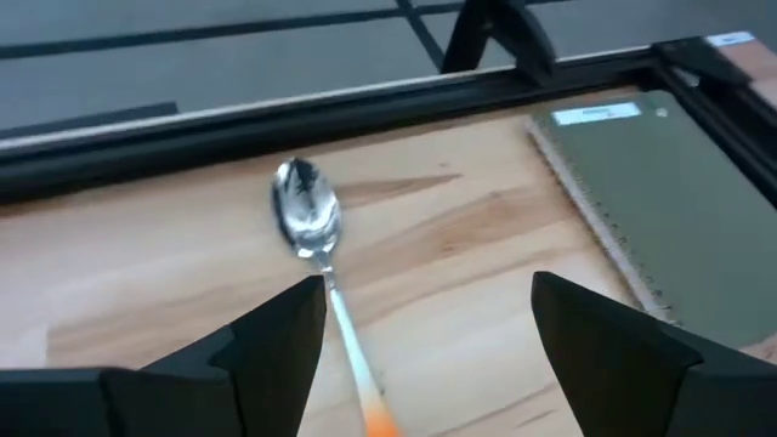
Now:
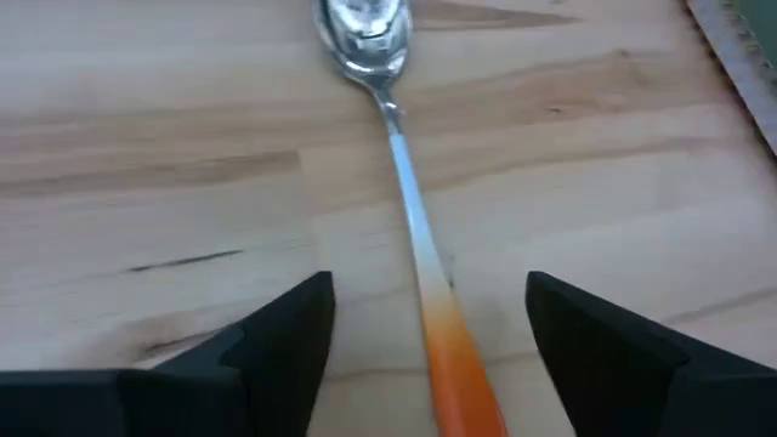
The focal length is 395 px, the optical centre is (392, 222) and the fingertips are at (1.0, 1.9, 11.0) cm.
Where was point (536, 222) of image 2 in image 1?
[440, 335]
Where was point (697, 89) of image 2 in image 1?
[552, 210]
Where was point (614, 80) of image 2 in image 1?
[491, 217]
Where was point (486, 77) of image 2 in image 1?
[397, 233]
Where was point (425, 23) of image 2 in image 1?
[352, 201]
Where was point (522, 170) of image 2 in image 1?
[427, 298]
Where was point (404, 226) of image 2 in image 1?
[346, 356]
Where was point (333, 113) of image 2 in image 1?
[290, 281]
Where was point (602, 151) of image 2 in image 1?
[484, 271]
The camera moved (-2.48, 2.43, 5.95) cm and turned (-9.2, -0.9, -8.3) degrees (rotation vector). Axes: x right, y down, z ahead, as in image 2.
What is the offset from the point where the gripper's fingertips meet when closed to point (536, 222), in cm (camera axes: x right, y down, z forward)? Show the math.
In image 1: (440, 335)
Lens distortion: small
Corrected for the turn = (440, 335) rotated by (9.2, 0.9, 8.3) degrees = (433, 275)
Shift in x = 433 - 536 = -103 px
Pixels from centre = 433 - 392 = 41 px
Depth = (focal length * move right - pixels from centre * move ahead) / shift = (395 * (-2.48) - 41 * 5.95) / (-103) = (-979.6 - 243.95) / (-103) = -1223.55 / (-103) = 11.9 cm
Right of the camera = (x - centre x) * depth / focal length = (536 - 392) * 11.9 / 395 = 4.3 cm
Down from the camera = (y - centre y) * depth / focal length = (222 - 222) * 11.9 / 395 = 0.0 cm
Offset = (right, down, depth) - fingertips = (4.3, 0.0, 11.9) - (1.0, 1.9, 11.0) = (3.3, -1.9, 0.9) cm
Between the fingers? maybe
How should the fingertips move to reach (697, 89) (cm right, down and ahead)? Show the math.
In image 1: (552, 210)
Lens distortion: small
Corrected for the turn = (552, 210) rotated by (9.2, 0.9, 8.3) degrees = (566, 170)
Shift in x = 566 - 697 = -131 px
Pixels from centre = 566 - 392 = 174 px
Depth = (focal length * move right - pixels from centre * move ahead) / shift = (395 * (-2.48) - 174 * 5.95) / (-131) = (-979.6 - 1035.3) / (-131) = -2014.9 / (-131) = 15.4 cm
Right of the camera ~ 12.1 cm
Down from the camera ~ -5.3 cm
Offset = (right, down, depth) - fingertips = (12.1, -5.3, 15.4) - (1.0, 1.9, 11.0) = (11.1, -7.2, 4.4) cm
Between the fingers? no
